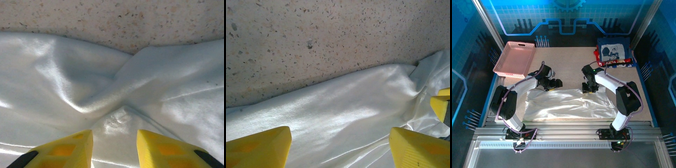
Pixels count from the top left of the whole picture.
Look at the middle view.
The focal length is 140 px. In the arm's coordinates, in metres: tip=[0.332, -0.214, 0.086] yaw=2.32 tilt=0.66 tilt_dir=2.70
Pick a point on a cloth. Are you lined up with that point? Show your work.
Cloth: pixel (341, 101)
Spot straight below the gripper: (302, 101)
Offset right in the picture ≈ 0.053 m
Offset up in the picture ≈ -0.012 m
Picture right, in the arm's axes = (cos(yaw), sin(yaw)) = (cos(2.32), sin(2.32)) = (-0.681, 0.732)
Picture up, in the arm's axes = (-sin(yaw), cos(yaw)) = (-0.732, -0.681)
Move = offset right × picture right + offset up × picture up = 0.053 × (-0.681, 0.732) + (-0.012) × (-0.732, -0.681) = (-0.027, 0.047) m
New position = tip + move = (0.332, -0.214) + (-0.027, 0.047) = (0.305, -0.167) m
Distance to move = √((-0.027)² + 0.047²) = 0.054 m
Lined up (within 0.02 m)? 0.054 ≥ 0.02, so no
